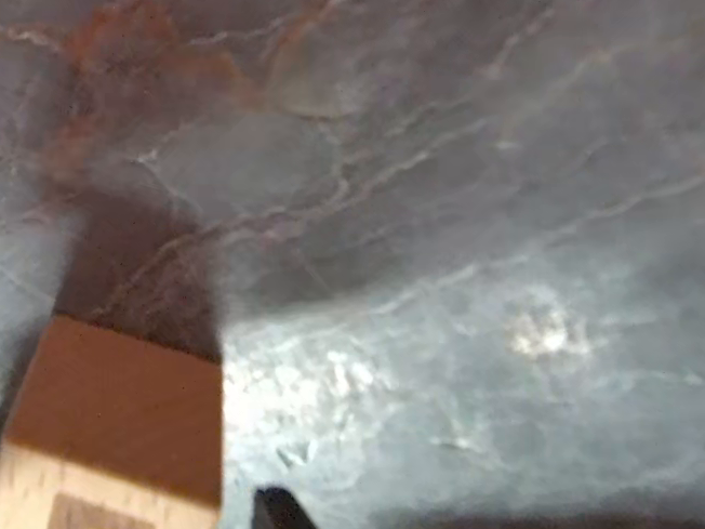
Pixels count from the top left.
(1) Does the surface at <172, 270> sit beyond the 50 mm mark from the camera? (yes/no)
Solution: yes
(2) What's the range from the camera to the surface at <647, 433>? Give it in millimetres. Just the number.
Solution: 137
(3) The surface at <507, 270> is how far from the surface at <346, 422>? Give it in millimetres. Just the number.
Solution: 34
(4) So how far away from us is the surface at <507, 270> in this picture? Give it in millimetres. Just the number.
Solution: 123
